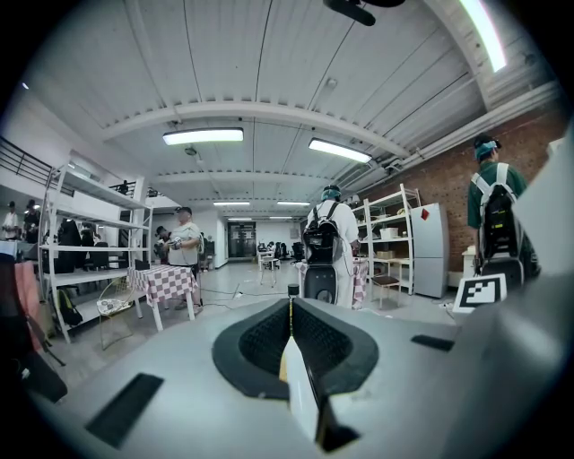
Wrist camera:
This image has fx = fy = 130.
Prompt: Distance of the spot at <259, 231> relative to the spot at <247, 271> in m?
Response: about 1.55 m

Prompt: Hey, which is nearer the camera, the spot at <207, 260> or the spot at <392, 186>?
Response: the spot at <392, 186>

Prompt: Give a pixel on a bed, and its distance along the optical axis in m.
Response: not in this picture

